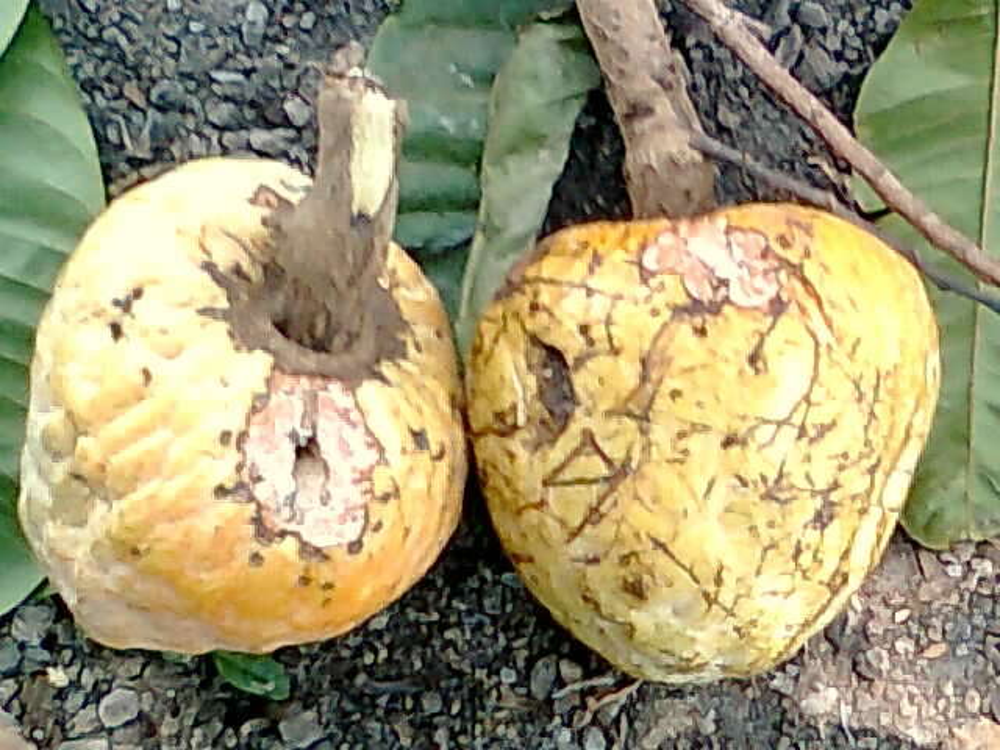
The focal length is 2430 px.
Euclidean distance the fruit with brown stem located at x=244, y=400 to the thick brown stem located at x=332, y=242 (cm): 3.3
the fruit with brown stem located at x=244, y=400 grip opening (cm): 7.9
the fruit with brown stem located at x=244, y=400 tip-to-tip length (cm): 11.1
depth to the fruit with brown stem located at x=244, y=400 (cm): 42.1
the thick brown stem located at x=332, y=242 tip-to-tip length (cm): 5.9
